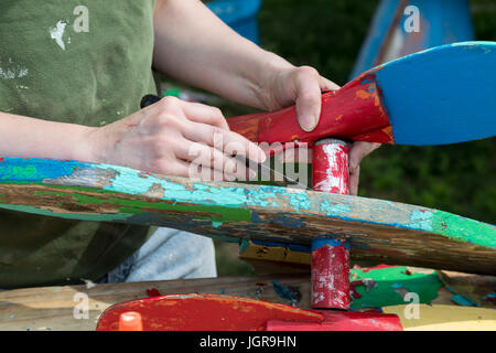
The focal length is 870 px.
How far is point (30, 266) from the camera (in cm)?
99.4
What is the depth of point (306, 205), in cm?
77.8
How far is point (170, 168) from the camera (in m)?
0.83
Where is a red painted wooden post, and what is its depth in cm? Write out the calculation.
Position in the image: (331, 247)
Edge pixels: (331, 139), (331, 307)
Size in pixels = 307 - 139 = 168 px
Actual size ≈ 17.0 cm
Distance = focal length × actual size / size in pixels = 870 × 17.0 / 168 = 88.0 cm
